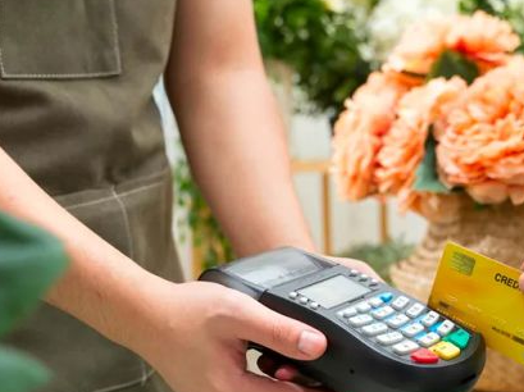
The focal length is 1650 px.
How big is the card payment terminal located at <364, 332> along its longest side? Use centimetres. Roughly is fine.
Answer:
approximately 16 centimetres
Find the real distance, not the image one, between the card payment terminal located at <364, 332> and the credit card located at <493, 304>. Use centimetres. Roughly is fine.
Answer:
approximately 11 centimetres
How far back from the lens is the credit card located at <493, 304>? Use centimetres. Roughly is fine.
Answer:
approximately 100 centimetres
